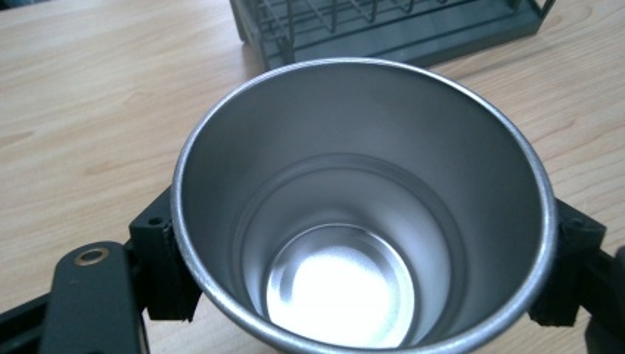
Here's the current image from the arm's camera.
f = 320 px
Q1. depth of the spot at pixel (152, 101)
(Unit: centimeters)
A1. Maybe 24.2 cm.

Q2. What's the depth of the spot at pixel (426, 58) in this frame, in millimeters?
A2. Its depth is about 233 mm.

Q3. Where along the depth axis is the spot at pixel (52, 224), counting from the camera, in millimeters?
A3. Approximately 189 mm.

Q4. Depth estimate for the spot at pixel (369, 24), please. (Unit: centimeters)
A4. It's about 23.8 cm away.

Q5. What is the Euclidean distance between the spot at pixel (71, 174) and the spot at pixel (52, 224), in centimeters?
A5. About 3.6 cm apart.

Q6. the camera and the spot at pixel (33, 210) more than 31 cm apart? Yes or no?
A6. no

